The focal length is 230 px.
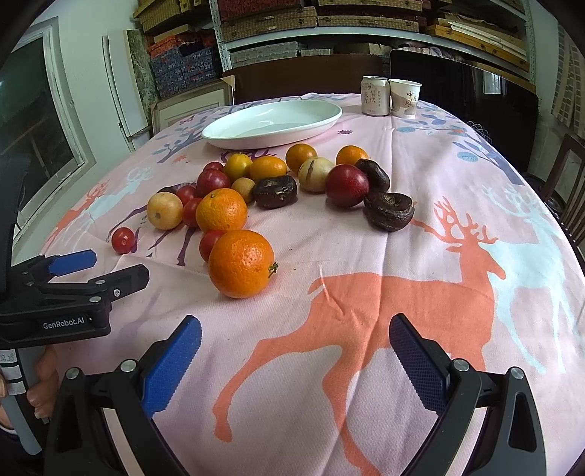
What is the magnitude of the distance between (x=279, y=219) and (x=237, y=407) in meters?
0.159

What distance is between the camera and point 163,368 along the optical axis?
0.066m

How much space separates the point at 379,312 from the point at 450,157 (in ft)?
0.867

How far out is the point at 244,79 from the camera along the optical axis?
1.091 meters

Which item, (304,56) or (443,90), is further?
(443,90)

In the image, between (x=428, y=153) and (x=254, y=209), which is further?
(x=428, y=153)

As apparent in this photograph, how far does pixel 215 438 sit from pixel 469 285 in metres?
0.193

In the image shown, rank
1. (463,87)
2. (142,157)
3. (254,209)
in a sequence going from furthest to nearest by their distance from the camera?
(463,87), (142,157), (254,209)

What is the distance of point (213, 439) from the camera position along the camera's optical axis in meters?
0.083

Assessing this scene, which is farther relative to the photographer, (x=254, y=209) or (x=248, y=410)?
(x=254, y=209)

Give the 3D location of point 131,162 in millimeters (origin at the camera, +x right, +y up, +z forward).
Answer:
(-395, 191, 449)

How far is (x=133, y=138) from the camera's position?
1.199 metres

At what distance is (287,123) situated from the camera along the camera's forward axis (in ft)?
1.357

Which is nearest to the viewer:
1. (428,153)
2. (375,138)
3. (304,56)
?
(428,153)

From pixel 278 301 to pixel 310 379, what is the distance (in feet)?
0.185

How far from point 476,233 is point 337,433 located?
0.200 meters

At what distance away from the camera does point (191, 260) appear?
192 mm

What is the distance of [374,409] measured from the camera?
0.090m

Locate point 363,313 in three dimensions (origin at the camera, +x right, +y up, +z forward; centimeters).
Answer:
(4.3, -4.6, 13.3)

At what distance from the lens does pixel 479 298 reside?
0.122m

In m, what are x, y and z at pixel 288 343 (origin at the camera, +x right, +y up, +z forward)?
(-0.002, -0.061, 0.125)

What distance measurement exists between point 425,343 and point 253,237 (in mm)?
113

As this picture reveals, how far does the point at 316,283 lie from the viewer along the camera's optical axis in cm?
15.5
